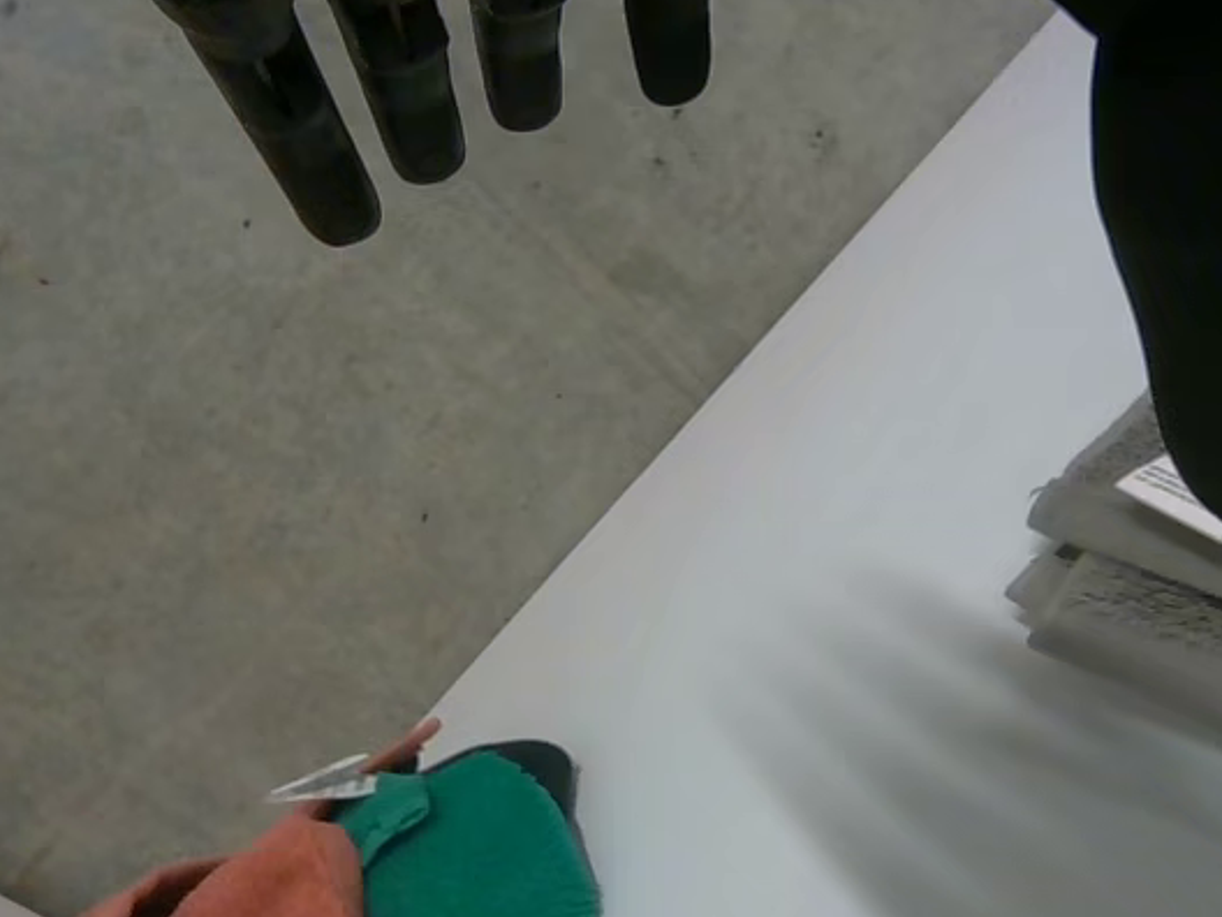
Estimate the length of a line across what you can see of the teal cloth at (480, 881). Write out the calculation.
Real size ≈ 8.0 cm
Edges: (367, 902), (583, 863)
Size in the image = √((583 - 367)² + (902 - 863)²) = 219 px
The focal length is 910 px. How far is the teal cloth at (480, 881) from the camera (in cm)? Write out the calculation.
Depth = focal length · real size / size in the image = 910 · 8.0 / 219 = 33.2 cm
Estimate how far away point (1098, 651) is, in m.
0.27
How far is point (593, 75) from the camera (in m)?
0.66
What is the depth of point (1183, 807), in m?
0.22
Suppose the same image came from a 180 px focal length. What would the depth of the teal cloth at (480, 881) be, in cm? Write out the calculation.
Depth = focal length · real size / size in the image = 180 · 8.0 / 219 = 6.6 cm
